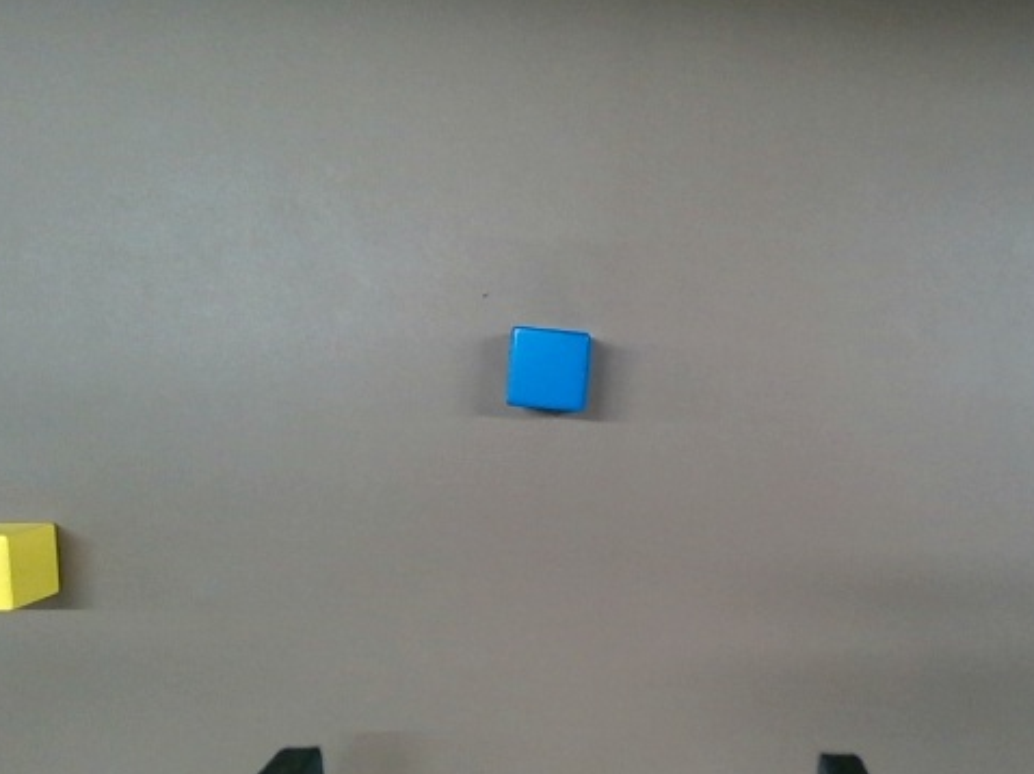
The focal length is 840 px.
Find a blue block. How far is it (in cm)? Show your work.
Pixel: (548, 366)
Opposite edges: (506, 366), (592, 374)
Apparent span = sqrt((592 - 506)^2 + (374 - 366)^2) = 86 px
Physical span ≈ 5.4 cm
Depth = focal length * physical span / apparent span = 840 * 5.4 / 86 = 52.7 cm
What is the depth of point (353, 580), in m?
0.590
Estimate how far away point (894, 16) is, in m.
0.559
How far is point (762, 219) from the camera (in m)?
0.571
